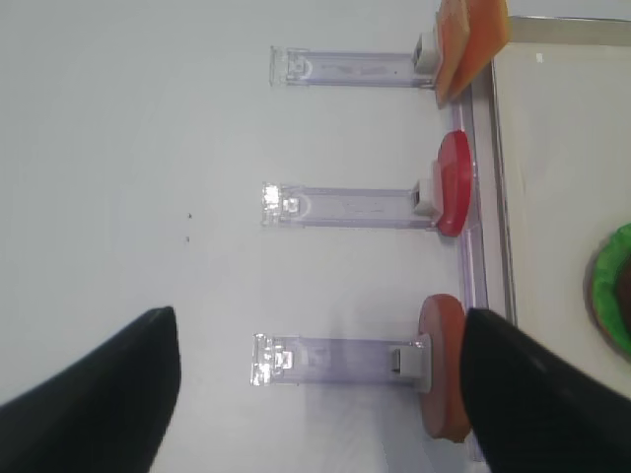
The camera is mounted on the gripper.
What's the along-axis gap between the gripper tips and the cheese at [471, 35]?
309 millimetres

how far ahead of the gripper tips is the tomato at [453, 181] along its axis
232 millimetres

do i go right to grab the cheese at [471, 35]?
yes

For the next grasp on the tomato at [453, 181], shift left or shift right?
right

How much up-down offset separates the cheese at [471, 35] from the TCP's approach line in the tool frame?
62 millimetres up

